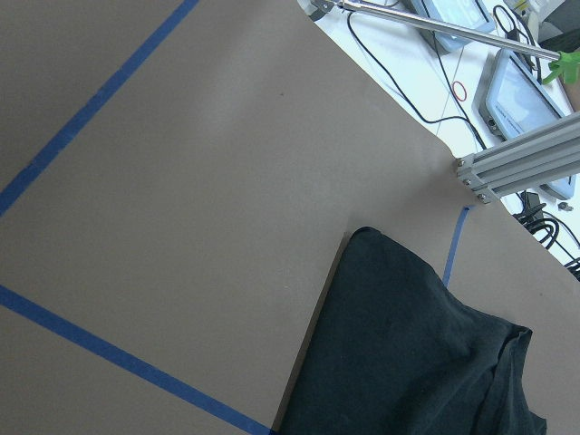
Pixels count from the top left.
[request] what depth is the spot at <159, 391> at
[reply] about 30.0 cm
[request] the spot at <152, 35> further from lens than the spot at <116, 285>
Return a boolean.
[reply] true
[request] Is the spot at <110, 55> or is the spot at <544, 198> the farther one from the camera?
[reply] the spot at <544, 198>
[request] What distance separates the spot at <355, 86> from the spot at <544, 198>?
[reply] about 60.1 cm
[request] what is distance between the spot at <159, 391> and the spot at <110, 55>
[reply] about 26.5 cm
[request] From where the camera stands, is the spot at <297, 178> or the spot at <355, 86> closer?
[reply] the spot at <297, 178>
